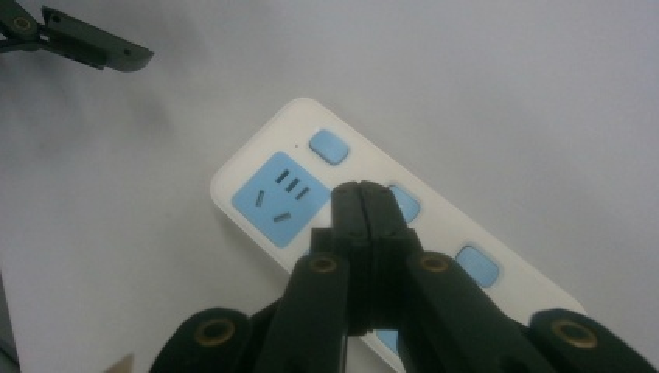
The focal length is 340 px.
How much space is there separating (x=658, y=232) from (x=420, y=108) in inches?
5.50

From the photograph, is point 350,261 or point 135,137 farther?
point 135,137

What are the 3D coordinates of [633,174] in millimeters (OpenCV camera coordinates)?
(168, -6, 185)

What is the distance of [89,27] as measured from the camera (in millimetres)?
148

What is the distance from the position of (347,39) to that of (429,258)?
0.578 feet

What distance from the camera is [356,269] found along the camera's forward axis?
0.080 metres

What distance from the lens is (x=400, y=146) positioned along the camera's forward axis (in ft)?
0.630

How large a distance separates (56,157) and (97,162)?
0.024m

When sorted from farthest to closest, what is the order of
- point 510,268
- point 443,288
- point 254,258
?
point 254,258 > point 510,268 > point 443,288

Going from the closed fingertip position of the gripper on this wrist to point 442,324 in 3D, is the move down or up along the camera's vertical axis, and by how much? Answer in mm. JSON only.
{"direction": "down", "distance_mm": 16}

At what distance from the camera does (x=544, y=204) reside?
18.1 cm

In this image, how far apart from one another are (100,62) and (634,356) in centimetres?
20.5

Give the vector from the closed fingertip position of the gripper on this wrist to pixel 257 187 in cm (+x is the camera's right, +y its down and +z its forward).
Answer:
(-4.2, -0.6, 4.3)

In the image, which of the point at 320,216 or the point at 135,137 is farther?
the point at 135,137

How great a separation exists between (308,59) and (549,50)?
0.150 m

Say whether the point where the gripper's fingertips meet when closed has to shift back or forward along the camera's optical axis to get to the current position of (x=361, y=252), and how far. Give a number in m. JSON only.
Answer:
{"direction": "back", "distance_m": 0.032}

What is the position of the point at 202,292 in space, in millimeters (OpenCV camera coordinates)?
(-63, 54, 170)

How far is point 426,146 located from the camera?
19.2 centimetres

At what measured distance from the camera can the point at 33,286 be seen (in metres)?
0.171

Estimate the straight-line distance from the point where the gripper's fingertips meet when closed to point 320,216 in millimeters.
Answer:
41

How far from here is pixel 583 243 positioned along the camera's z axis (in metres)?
0.175

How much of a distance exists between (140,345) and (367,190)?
0.138m

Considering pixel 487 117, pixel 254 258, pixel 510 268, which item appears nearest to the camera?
pixel 510 268

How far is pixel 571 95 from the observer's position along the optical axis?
7.85 inches

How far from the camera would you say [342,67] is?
20.7cm

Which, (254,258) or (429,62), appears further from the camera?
(429,62)

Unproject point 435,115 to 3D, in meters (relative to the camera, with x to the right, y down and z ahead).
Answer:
(0.062, -0.041, 0.197)
